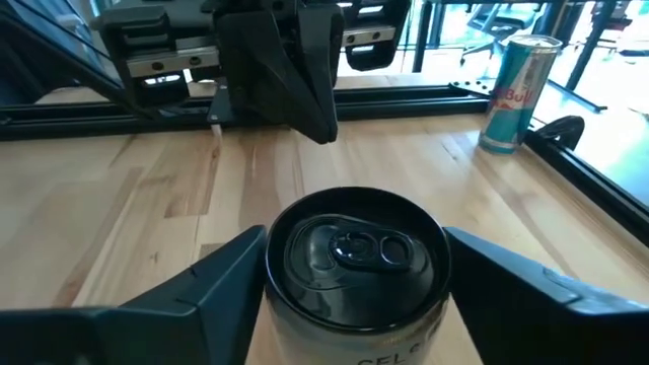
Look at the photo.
(1) Could you estimate how far the surface at (42, 138) is from the camera?
Solution: 44.7cm
(2) depth check: the surface at (328, 76) vs the surface at (51, 46), which is farther
Solution: The surface at (51, 46)
(3) What's the distance from my viewpoint to the surface at (508, 188)?
Solution: 37.0cm
(4) I want to know how far the surface at (409, 93) is from the surface at (111, 134).
Solution: 45.1cm
(5) is the surface at (409, 93) further away than 40cm from cam
Solution: Yes
(6) Is it the surface at (235, 29) or the surface at (111, 134) that's farther from the camera?
Solution: The surface at (111, 134)
